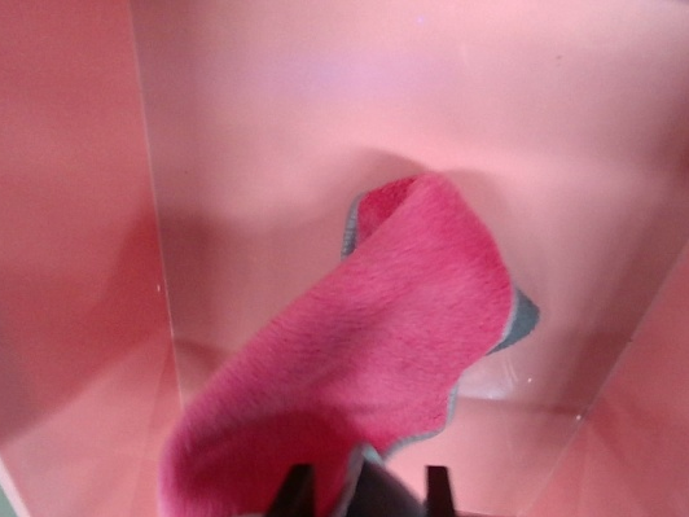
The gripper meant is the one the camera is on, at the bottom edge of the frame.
I need to center on the pink bin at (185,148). Shift left or right?
left
How far apart are the fingertips and the crimson-pink cloth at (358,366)? Report lengths in m. Roughly is fine. Number only.
0.04
how much further does the gripper need to advance to be level with the pink bin
Report lengths in m. Roughly is fine. Number only.
0.04
Report the pink bin's offset above or below the gripper's aim line in the gripper's own frame. Report lengths in m. Roughly is fine. Number only. Use signs: + is up.
0.12
